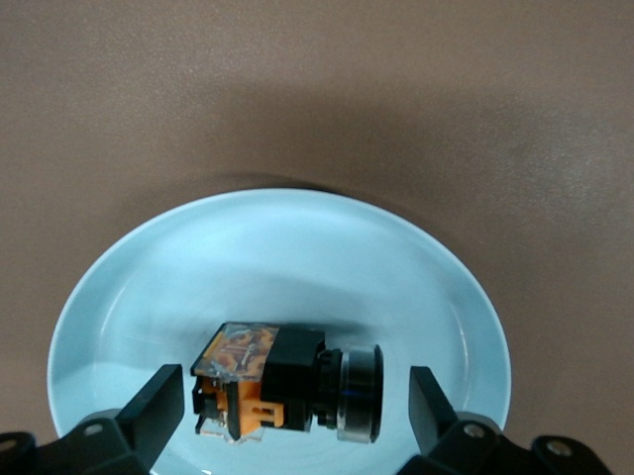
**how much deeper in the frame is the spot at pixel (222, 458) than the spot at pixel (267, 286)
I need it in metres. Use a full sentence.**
How much farther the spot at pixel (222, 458) is than the spot at pixel (267, 286) from the camera: 0.027 m.

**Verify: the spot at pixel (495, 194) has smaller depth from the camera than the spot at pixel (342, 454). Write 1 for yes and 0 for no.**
1

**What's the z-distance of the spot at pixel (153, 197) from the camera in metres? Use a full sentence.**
The spot at pixel (153, 197) is at a depth of 0.149 m.

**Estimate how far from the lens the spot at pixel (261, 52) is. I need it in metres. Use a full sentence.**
The camera's distance to the spot at pixel (261, 52) comes out to 0.135 m.

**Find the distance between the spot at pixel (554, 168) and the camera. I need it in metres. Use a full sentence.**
The distance from the camera to the spot at pixel (554, 168) is 0.150 m.

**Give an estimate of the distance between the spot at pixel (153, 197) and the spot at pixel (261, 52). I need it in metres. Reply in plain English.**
Straight-line distance, the spot at pixel (153, 197) to the spot at pixel (261, 52): 0.068 m.

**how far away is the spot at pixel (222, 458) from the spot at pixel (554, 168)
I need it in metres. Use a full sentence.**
As the crow flies, the spot at pixel (554, 168) to the spot at pixel (222, 458) is 0.196 m.

